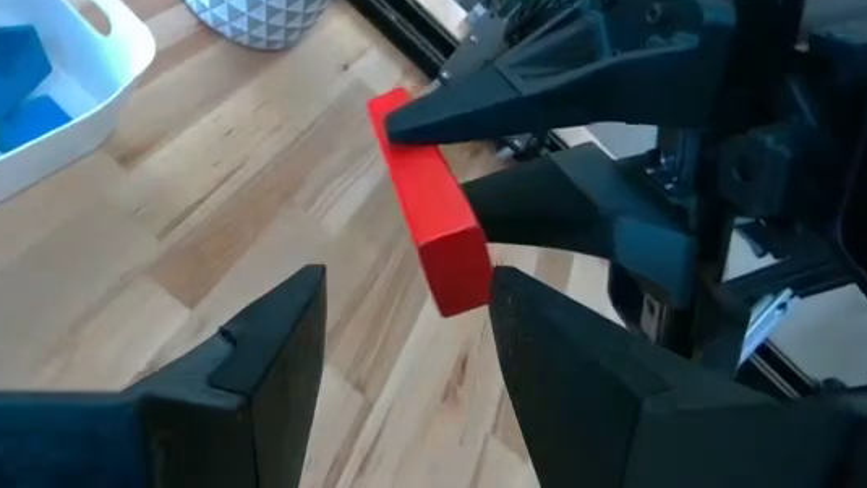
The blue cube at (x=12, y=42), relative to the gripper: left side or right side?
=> left
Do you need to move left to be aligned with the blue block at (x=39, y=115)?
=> yes
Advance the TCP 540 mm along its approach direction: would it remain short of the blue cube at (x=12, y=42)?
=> no
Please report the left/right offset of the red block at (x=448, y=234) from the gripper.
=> 7 mm to the right
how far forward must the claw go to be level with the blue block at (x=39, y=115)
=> 197 mm
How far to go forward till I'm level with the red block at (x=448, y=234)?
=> 9 mm
